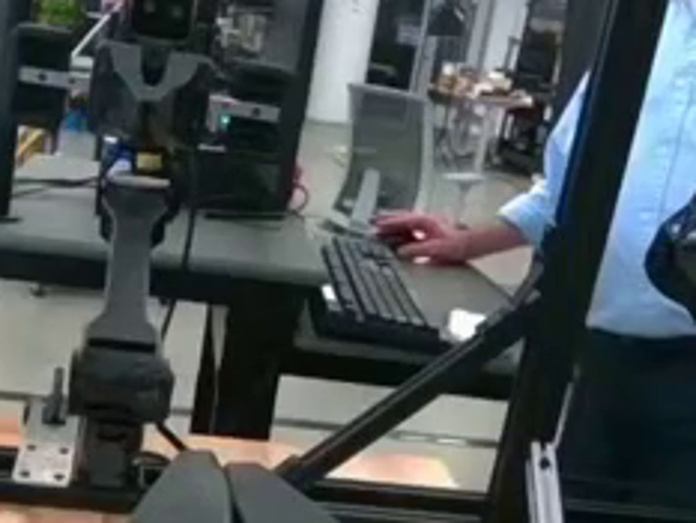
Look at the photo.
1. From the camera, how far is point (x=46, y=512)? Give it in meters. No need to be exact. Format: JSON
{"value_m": 0.64}
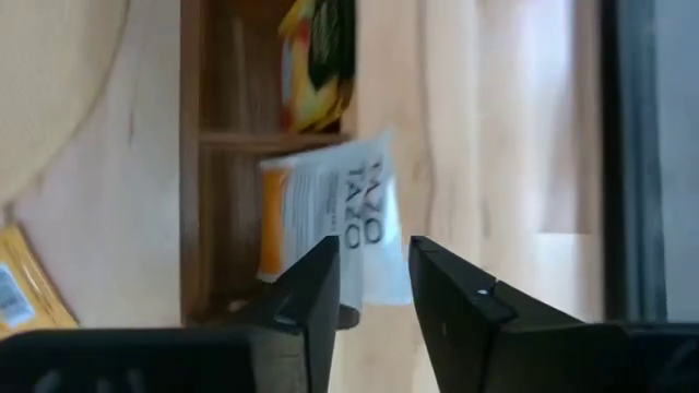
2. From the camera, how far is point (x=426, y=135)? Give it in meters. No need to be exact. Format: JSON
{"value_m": 0.23}
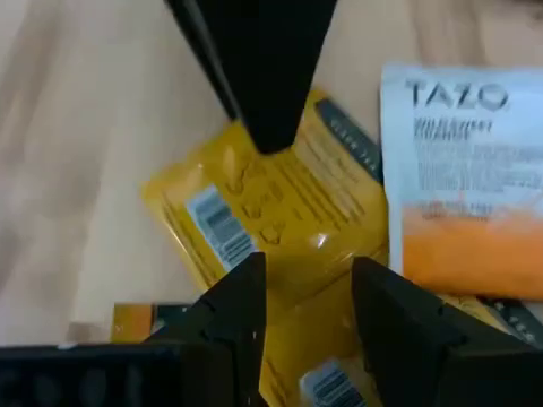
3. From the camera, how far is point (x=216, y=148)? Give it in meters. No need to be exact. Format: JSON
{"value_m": 0.13}
